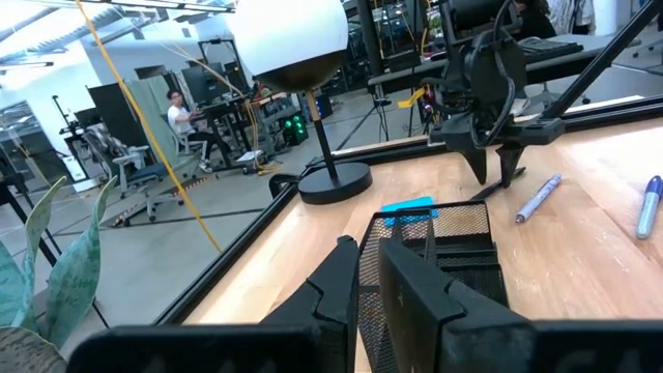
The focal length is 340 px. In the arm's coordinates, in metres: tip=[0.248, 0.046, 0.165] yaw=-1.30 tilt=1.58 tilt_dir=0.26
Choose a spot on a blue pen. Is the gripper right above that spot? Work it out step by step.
Blue pen: at (645, 213)
Where the gripper would land: below the picture
Error right in the picture ≈ 0.289 m
Error up in the picture ≈ 0.227 m
Picture right, in the arm's axes = (cos(yaw), sin(yaw)) = (cos(-1.30), sin(-1.30)) = (0.267, -0.964)
Picture up, in the arm's axes = (-sin(yaw), cos(yaw)) = (0.964, 0.267)
Move = error right · picture right + error up · picture up = 0.289 · (0.267, -0.964) + 0.227 · (0.964, 0.267) = (0.296, -0.218) m
Target = tip + move = (0.248, 0.046) + (0.296, -0.218) = (0.544, -0.172) m
Length of the move = √(0.296² + (-0.218)²) = 0.368 m
Lined up (within 0.02 m)? 0.368 ≥ 0.02, so no
